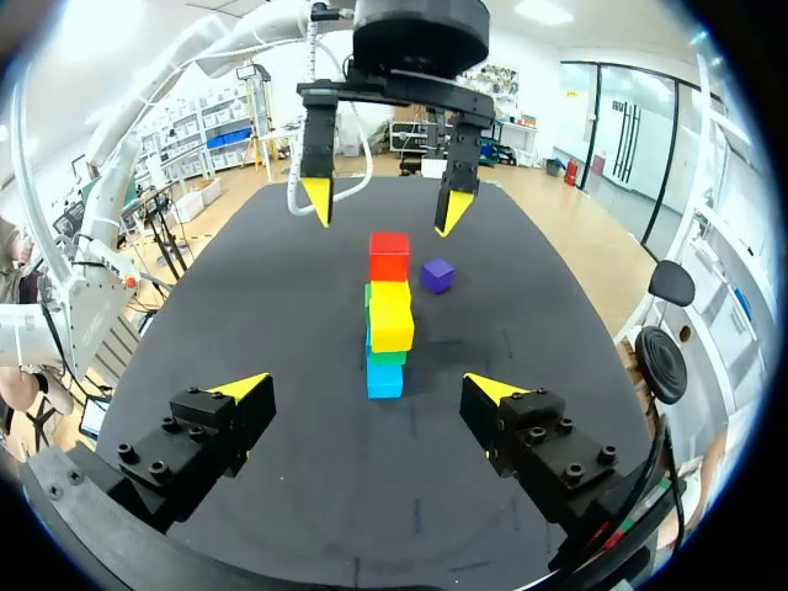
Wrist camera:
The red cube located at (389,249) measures 3.0 cm across.
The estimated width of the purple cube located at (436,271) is 4.1 cm.
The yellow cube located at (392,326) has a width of 3.0 cm.
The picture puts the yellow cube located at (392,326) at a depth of 18.1 cm.
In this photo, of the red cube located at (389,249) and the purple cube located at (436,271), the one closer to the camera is the red cube.
